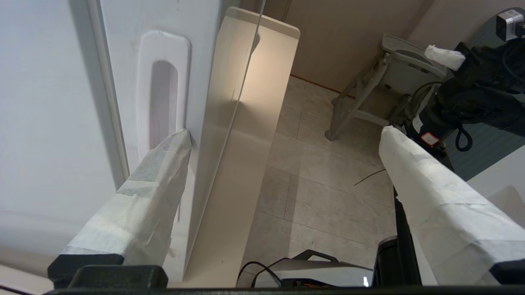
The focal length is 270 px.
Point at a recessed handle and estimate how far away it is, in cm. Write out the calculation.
Pixel: (162, 98)
Endpoints: (137, 94), (186, 98)
Size in pixels = sqrt((186 - 137)^2 + (98 - 94)^2) = 49 px
Physical size: about 2.4 cm
Depth = focal length * physical size / size in pixels = 270 * 2.4 / 49 = 13.2 cm
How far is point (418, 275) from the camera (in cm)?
43.2
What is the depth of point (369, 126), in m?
2.02
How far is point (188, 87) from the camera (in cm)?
12.3
